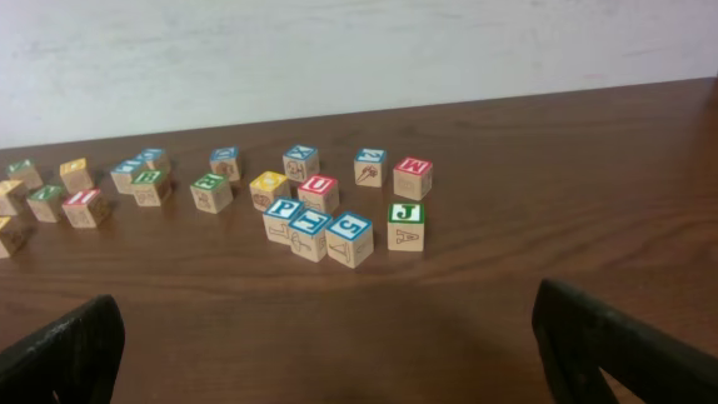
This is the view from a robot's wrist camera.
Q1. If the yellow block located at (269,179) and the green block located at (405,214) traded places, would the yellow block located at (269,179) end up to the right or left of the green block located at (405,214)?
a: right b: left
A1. a: right

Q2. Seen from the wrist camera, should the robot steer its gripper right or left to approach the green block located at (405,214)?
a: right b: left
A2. a: right

